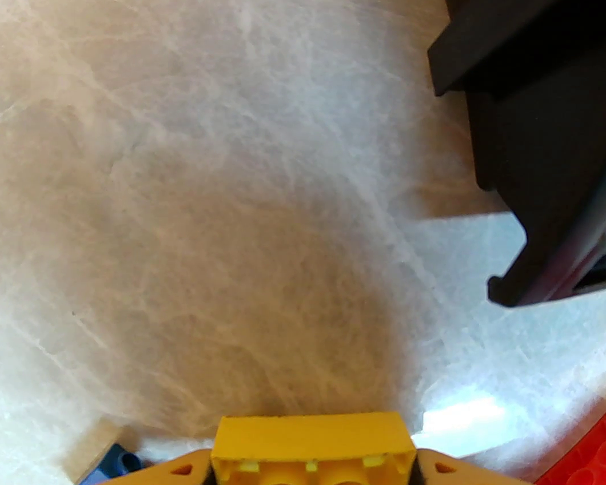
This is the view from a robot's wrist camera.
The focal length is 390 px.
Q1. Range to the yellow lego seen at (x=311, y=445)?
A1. I'd say 8.3cm.

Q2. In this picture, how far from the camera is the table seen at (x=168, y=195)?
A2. The depth is 9.5cm.

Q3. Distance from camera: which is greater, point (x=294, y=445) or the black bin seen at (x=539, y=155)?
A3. It's point (x=294, y=445).

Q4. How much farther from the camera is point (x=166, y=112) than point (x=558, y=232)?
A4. By about 4.5cm.

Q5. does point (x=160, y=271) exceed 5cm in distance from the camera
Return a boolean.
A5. true

